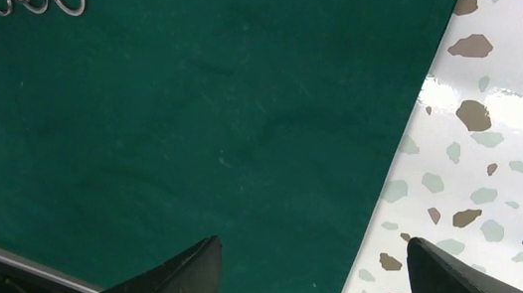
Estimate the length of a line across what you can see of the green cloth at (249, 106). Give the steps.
True size ≈ 27.6 cm
Edge pixels: (14, 14), (390, 162)
Apparent size = √((390 - 14)² + (162 - 14)²) = 404 px
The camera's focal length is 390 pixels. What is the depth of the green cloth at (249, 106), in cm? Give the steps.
Distance from the camera = focal length · true size / apparent size = 390 · 27.6 / 404 = 26.6 cm
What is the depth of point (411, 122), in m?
0.23
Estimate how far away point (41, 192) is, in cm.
37.0
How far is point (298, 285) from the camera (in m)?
0.34
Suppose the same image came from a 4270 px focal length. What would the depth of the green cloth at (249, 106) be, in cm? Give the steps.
Distance from the camera = focal length · true size / apparent size = 4270 · 27.6 / 404 = 291.7 cm
